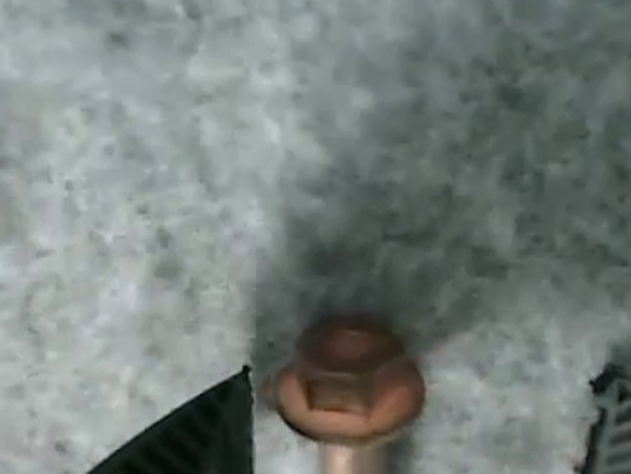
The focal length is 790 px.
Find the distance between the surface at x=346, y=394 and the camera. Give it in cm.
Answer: 10.0 cm
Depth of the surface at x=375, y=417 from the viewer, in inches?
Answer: 4.0 in
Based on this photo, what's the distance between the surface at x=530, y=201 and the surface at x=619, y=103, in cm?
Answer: 1.6 cm
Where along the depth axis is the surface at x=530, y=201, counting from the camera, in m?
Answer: 0.105 m
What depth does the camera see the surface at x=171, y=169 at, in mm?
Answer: 105 mm
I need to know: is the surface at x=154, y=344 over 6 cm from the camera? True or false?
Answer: true
